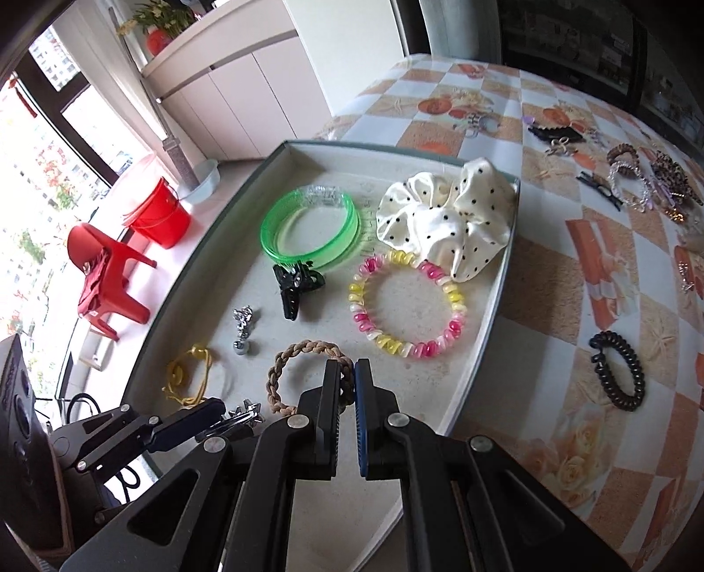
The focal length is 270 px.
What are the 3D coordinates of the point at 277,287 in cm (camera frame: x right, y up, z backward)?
(-4.9, 1.0, -19.1)

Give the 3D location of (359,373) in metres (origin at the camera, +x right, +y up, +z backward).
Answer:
(0.006, -0.031, -0.113)

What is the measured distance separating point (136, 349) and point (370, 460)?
1411 mm

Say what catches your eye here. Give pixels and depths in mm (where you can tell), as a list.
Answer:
- white dotted scrunchie (445, 211): 136 mm
- pink-yellow coil bracelet (409, 304)
- braided tan band (304, 379)
- green bangle (308, 225)
- silver charm (243, 328): 181 mm
- red chair (106, 273)

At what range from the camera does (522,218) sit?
169mm

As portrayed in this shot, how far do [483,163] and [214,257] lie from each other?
0.208 m

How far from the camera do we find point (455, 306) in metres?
0.152

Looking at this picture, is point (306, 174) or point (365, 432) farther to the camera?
point (306, 174)

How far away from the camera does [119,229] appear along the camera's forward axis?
1229 mm

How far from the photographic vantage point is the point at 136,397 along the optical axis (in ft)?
0.543

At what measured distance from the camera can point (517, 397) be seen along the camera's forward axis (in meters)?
0.126

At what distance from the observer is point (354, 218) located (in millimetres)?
183

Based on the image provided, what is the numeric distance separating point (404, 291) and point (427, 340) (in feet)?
0.111

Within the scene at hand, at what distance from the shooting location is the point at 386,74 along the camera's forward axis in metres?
0.331

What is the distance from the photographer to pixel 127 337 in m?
1.075

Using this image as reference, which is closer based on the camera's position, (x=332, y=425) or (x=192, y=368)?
(x=332, y=425)

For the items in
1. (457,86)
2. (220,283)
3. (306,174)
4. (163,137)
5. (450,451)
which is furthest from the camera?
(163,137)

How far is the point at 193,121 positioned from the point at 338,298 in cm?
153.0
